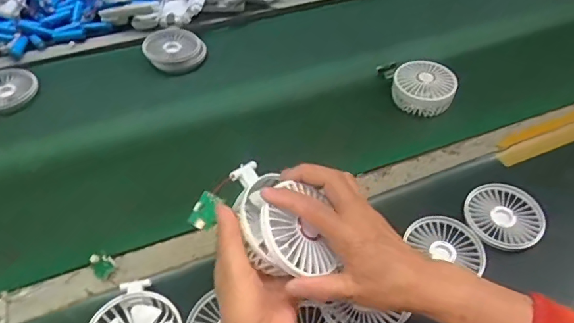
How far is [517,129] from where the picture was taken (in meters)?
0.658

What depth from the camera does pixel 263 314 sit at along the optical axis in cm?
37.3

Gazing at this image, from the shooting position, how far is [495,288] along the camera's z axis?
1.356ft

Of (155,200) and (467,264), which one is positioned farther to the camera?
(155,200)

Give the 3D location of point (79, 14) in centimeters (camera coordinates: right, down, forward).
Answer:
(-33.3, -23.6, 78.4)

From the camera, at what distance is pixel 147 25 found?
79.7cm

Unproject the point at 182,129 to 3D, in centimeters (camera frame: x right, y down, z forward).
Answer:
(-14.7, -4.4, 68.0)

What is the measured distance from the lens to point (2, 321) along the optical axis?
0.481m

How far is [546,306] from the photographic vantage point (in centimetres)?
40.8

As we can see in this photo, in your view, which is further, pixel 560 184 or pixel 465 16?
pixel 465 16

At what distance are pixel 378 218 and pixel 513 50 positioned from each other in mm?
575

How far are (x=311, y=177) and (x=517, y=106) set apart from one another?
75.1cm

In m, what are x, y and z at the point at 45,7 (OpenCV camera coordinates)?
(-0.385, -0.246, 0.780)

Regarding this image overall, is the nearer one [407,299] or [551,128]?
[407,299]

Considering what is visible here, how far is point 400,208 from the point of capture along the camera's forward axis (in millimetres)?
576

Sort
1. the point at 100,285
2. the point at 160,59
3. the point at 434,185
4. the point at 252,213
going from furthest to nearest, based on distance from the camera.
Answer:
the point at 160,59 > the point at 434,185 > the point at 100,285 > the point at 252,213

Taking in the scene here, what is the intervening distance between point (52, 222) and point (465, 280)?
0.513 meters

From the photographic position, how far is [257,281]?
0.381 metres

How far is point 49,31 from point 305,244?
1.952ft

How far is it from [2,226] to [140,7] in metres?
0.384

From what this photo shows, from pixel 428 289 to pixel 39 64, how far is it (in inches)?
25.42

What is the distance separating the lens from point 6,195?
60.9cm

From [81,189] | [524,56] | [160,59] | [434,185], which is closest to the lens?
[434,185]
